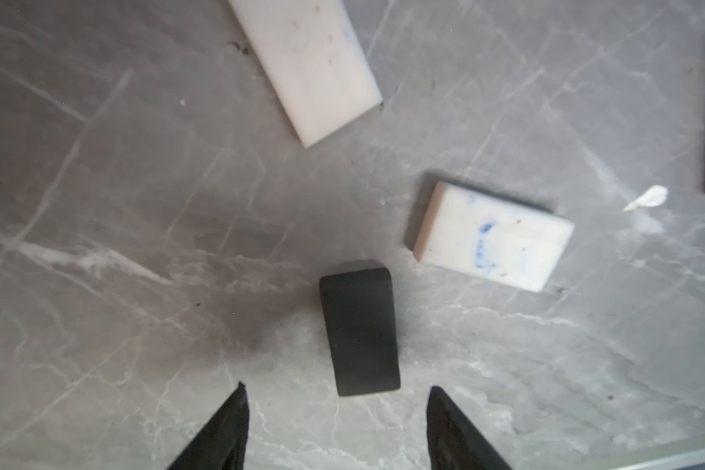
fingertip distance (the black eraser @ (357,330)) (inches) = 1
